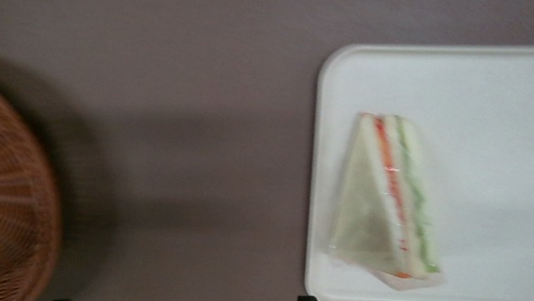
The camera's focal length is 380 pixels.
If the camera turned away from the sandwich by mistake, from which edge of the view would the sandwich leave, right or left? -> Right
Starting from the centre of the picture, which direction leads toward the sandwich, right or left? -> Right
